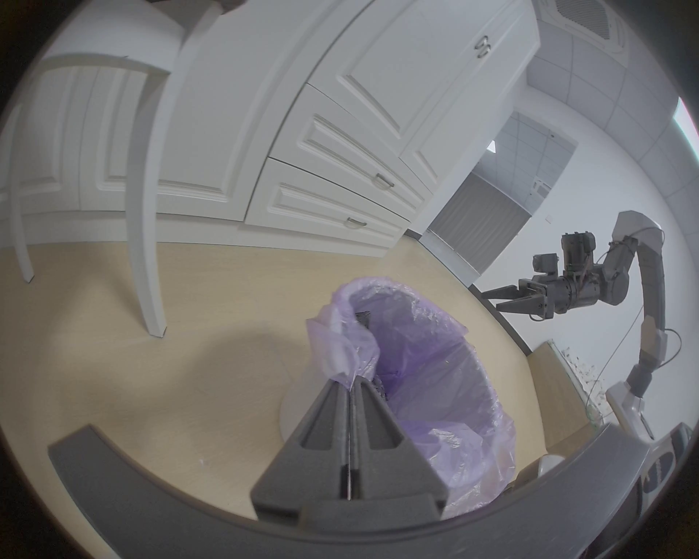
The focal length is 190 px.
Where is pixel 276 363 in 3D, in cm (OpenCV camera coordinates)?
(-13.5, 15.5, 32.0)

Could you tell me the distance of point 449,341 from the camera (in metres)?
0.244

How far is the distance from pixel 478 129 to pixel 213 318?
1.260 metres

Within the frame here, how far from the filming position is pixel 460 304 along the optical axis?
132.8 cm

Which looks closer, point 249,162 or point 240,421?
point 240,421

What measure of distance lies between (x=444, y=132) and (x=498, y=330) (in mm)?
1759

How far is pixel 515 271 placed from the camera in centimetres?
183.2

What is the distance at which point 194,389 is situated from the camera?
0.673ft

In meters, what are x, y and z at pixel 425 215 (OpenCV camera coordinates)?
(0.947, -0.813, 2.189)

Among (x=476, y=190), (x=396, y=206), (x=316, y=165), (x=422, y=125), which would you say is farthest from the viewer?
(x=476, y=190)

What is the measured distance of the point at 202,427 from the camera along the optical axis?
174 mm

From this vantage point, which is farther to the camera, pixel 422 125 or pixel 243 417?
pixel 422 125

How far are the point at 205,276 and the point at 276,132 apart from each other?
354 mm

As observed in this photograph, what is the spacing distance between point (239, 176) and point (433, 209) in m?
2.352

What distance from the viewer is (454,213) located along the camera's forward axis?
5061mm

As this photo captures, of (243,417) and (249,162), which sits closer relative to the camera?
(243,417)

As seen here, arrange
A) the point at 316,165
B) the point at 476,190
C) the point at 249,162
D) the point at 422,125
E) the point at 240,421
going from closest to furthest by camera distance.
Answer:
the point at 240,421, the point at 249,162, the point at 316,165, the point at 422,125, the point at 476,190

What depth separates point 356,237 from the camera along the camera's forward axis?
2.568 ft

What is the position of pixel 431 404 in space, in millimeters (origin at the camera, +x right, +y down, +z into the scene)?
(113, 170, 216)

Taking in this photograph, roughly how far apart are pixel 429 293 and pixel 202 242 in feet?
3.688

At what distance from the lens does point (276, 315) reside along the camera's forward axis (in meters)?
0.404

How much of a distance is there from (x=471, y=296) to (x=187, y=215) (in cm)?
231.4

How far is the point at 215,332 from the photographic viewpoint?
0.958 ft
